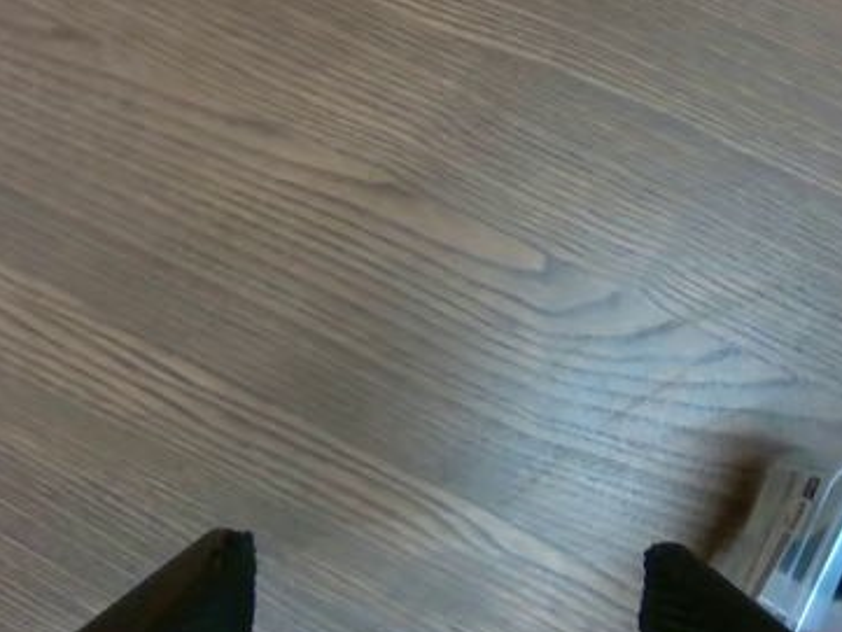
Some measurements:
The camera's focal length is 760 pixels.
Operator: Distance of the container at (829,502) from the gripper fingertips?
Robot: Something like 22.9 centimeters.
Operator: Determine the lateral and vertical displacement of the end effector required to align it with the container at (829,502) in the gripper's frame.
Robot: Move the gripper 13.9 centimeters to the right and 11.3 centimeters down.
